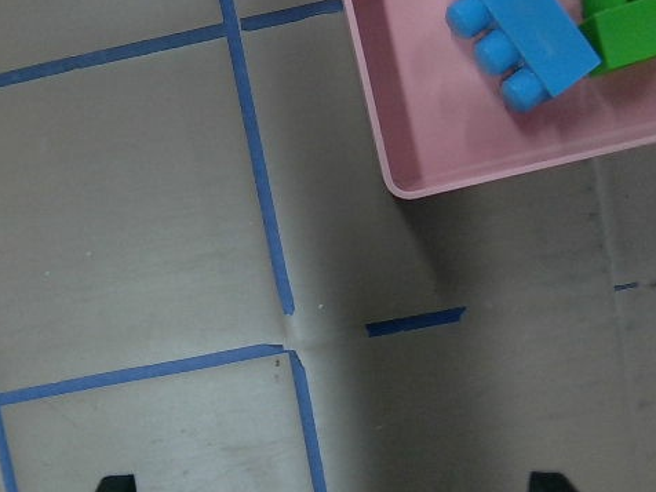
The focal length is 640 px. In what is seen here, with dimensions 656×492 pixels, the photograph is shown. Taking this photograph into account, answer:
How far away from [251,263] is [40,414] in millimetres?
203

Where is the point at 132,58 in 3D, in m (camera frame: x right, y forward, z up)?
(-0.144, 0.466, 0.139)

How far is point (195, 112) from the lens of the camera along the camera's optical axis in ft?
1.537

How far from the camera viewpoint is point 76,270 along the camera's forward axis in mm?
475

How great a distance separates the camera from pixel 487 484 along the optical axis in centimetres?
48.9

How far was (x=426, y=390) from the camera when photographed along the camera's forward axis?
19.06 inches

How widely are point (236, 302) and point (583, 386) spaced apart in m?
0.265

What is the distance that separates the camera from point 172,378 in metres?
0.482

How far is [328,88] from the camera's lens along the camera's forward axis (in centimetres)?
46.8

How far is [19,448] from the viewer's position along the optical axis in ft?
1.587

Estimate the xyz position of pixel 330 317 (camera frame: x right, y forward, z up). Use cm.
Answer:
(0.1, 48.0, -5.4)

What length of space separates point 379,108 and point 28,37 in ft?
0.873

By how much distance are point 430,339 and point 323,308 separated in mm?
83

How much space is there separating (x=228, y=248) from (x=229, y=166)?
0.202 feet

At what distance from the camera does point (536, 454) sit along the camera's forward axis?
48.8 centimetres

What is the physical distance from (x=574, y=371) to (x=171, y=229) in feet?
1.040

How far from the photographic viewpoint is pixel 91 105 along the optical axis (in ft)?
1.533

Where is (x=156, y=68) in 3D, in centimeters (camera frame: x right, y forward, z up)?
(-12.7, 46.6, 13.1)
